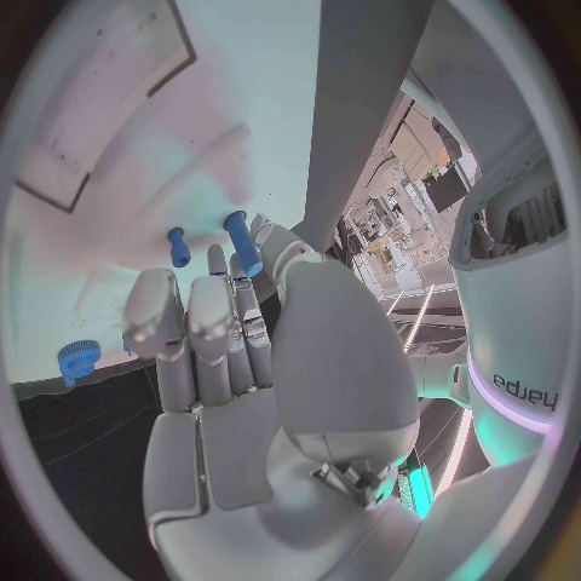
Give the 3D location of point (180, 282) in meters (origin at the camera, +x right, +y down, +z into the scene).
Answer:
(-0.109, -0.006, 0.150)

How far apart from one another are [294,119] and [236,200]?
0.07 meters

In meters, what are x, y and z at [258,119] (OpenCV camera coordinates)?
(-0.016, -0.079, 0.074)

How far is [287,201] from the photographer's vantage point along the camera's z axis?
17.0cm

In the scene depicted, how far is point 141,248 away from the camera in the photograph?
0.279 ft

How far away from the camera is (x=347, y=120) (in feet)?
0.36

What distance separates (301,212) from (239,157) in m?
0.14

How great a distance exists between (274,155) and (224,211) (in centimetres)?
5.1

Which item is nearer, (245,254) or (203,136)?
(203,136)

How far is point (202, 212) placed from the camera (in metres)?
0.10

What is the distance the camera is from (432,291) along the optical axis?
9.388ft

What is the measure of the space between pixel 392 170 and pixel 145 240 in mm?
2889

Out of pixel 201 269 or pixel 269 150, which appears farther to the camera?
pixel 201 269

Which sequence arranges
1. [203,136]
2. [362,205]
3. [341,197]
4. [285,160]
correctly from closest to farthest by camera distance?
1. [203,136]
2. [285,160]
3. [341,197]
4. [362,205]

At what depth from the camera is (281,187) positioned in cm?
14.1

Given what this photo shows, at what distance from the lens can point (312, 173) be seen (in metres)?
0.15

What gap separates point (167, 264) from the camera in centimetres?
11.5

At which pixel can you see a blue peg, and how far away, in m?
(241, 241), 0.119 m

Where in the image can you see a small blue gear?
(79, 361)
